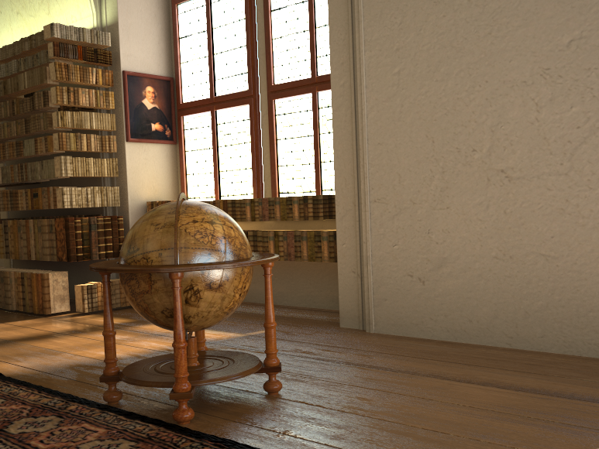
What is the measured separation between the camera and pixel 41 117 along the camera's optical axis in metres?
9.51

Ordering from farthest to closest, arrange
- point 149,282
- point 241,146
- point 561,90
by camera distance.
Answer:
point 241,146 > point 561,90 > point 149,282

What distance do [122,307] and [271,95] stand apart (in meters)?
3.59

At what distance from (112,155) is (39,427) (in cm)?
639

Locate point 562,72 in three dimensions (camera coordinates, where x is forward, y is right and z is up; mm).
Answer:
(5524, 2138, 1236)

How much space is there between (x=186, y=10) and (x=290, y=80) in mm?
2418

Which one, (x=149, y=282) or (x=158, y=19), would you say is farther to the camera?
(x=158, y=19)

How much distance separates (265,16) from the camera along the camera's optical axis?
908cm

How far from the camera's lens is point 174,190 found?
1054 cm

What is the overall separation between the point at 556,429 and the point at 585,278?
2006 millimetres

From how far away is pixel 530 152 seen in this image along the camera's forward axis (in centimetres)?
574

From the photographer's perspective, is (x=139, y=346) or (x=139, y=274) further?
(x=139, y=346)

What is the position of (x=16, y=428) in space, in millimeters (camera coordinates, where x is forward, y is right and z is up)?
(4235, -1722, -1246)

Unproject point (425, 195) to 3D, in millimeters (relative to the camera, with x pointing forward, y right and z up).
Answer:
(6459, 1195, 274)

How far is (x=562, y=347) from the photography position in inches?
221

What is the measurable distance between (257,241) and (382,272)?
2201 mm

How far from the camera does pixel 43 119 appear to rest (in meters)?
9.47

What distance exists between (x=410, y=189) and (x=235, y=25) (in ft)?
14.0

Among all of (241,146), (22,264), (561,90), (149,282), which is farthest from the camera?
(22,264)

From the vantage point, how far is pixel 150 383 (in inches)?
173

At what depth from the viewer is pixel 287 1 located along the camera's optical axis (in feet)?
29.1

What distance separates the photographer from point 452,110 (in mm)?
6223

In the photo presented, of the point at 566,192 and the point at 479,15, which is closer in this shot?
the point at 566,192
